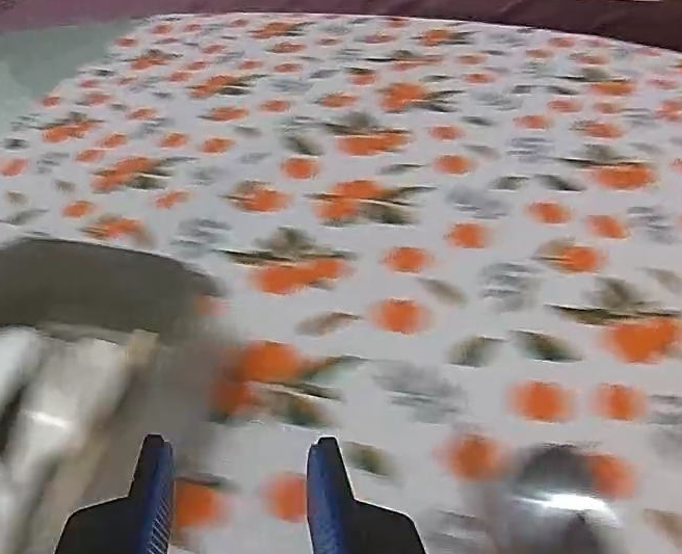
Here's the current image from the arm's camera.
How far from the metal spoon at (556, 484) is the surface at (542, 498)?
~0.8 centimetres.

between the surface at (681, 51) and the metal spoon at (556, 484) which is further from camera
The surface at (681, 51).

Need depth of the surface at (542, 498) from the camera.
~21.3 centimetres.

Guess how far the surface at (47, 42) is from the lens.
~68.9 centimetres.

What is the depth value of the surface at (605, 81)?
~48.0 centimetres.

